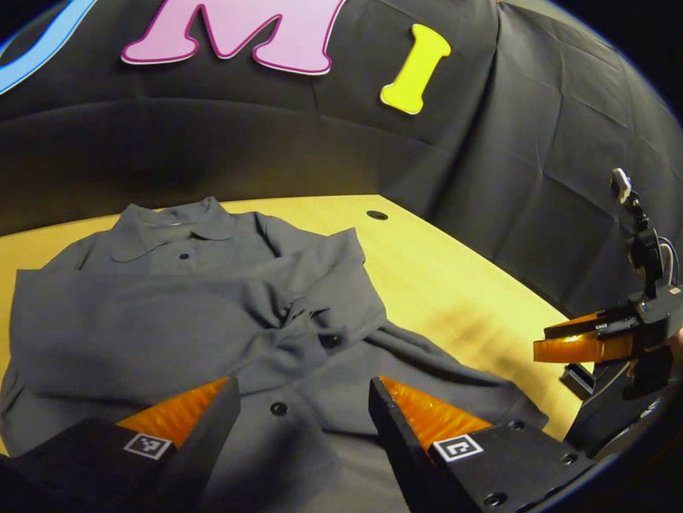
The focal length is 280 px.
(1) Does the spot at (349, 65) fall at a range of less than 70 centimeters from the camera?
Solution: Yes
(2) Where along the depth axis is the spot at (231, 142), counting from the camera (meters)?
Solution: 0.42 meters
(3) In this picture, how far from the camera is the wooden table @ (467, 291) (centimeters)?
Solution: 42 centimeters
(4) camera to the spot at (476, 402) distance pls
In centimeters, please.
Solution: 21 centimeters
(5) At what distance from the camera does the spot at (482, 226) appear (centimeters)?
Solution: 76 centimeters
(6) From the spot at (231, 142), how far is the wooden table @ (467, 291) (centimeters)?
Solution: 51 centimeters
